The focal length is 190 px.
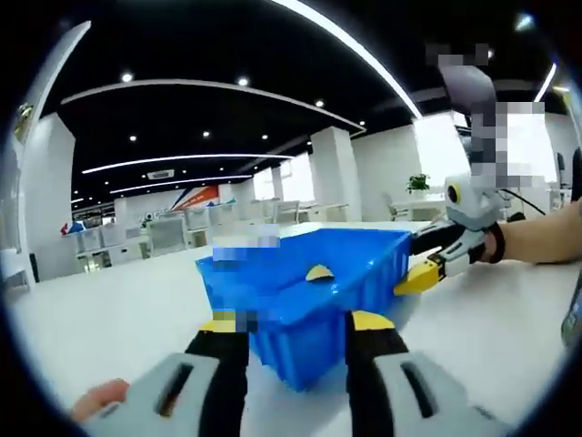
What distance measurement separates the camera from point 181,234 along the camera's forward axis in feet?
5.81

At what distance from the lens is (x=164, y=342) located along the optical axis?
13.8 centimetres

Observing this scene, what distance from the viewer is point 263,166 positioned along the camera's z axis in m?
6.08

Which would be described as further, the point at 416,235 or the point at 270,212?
the point at 270,212

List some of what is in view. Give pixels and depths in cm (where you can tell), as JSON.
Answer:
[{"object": "single chip", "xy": [319, 272], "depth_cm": 29.0}, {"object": "blue box", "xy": [305, 300]}, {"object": "white bench", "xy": [109, 314]}]

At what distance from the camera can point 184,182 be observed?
18.915 feet

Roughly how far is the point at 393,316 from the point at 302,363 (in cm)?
12.1

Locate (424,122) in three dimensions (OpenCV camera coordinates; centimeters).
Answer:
(315.0, -249.3, 354.5)

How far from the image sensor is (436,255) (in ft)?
0.58

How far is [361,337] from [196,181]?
7.01 m

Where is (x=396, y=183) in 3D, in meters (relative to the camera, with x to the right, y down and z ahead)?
(2.465, -0.979, 4.321)

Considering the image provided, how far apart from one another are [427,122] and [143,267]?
5457 mm

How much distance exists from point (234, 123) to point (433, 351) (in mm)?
4411

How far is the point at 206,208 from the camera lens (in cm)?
201.4

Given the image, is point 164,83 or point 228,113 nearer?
point 164,83

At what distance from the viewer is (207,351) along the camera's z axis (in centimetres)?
5.9

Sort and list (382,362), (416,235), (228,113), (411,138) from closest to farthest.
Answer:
(382,362), (416,235), (228,113), (411,138)

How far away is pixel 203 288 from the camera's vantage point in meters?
0.30
